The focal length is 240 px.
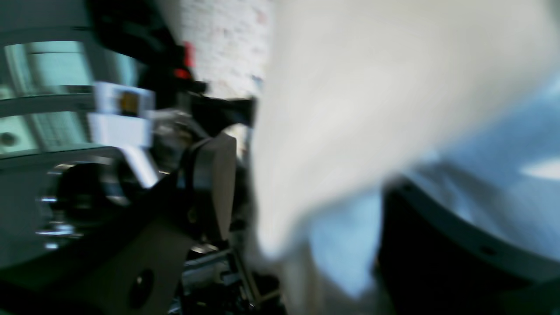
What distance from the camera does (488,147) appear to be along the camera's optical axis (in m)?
0.10

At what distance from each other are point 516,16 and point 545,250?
3.86 inches

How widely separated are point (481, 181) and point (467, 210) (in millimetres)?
16

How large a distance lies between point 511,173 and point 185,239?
138 mm

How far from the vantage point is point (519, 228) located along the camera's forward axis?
10.5 cm

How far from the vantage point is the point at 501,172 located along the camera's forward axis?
0.11 m

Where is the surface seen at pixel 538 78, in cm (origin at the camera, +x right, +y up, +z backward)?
(10.4, 3.2, -9.5)

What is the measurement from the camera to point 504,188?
4.25 inches

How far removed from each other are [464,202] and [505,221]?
0.03m

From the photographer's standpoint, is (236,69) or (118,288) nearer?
(118,288)

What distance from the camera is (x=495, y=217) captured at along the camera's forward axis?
0.366ft

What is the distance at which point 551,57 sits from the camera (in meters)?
0.09

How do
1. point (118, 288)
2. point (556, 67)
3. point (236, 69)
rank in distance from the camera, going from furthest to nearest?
point (236, 69) > point (556, 67) > point (118, 288)

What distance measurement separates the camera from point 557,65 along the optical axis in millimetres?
92

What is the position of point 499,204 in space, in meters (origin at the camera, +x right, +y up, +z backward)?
(0.102, -0.022, -0.110)

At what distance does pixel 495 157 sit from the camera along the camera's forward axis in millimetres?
106

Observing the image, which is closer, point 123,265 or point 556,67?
point 123,265

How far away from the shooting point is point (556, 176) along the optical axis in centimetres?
9.4

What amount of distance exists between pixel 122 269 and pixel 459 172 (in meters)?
0.12

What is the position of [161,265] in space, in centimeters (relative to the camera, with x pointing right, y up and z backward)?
(-3.4, -3.1, -6.9)

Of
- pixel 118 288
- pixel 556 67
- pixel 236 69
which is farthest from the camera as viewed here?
pixel 236 69
